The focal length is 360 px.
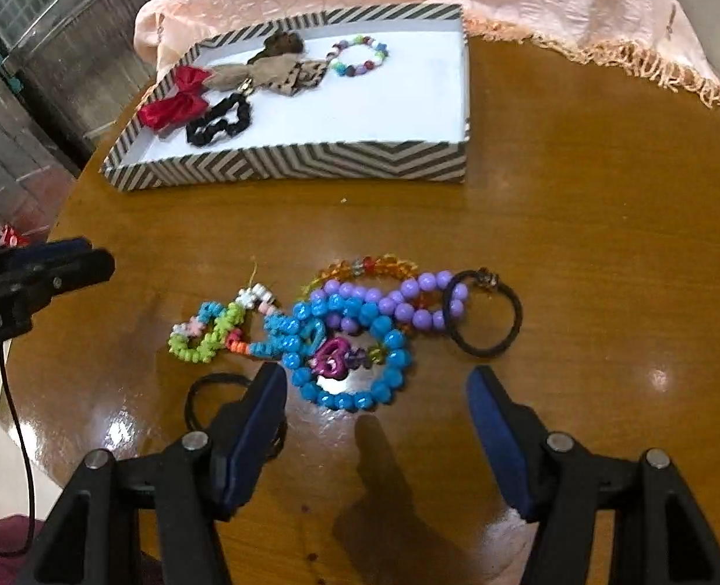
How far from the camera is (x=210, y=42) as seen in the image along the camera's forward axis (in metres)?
0.342

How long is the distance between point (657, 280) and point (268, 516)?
0.256 m

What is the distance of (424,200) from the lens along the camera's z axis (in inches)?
8.43

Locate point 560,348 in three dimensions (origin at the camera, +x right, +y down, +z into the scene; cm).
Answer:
(10.1, 2.9, 16.0)

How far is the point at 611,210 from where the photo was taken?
7.21 inches

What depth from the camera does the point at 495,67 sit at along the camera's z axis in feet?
0.861

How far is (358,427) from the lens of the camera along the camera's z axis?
0.167 metres

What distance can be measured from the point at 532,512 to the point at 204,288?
0.720 ft

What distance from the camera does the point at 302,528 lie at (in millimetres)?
150

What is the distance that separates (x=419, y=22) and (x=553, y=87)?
0.158 meters

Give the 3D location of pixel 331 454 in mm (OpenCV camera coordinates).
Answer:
(-14, 80, 164)

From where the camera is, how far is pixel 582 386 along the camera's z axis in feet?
0.489

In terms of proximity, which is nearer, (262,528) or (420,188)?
(262,528)

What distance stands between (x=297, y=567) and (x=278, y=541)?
0.70 inches

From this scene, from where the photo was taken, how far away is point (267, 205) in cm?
24.0

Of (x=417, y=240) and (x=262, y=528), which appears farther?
(x=417, y=240)

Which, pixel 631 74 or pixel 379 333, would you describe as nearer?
pixel 379 333

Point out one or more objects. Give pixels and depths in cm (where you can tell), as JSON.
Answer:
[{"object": "black hair tie", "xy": [485, 313]}, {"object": "purple bead bracelet", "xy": [389, 302]}, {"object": "blue bead bracelet", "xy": [351, 357]}, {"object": "round wooden table", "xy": [622, 240], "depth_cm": 17.3}, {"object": "amber bead strand", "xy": [366, 265]}]
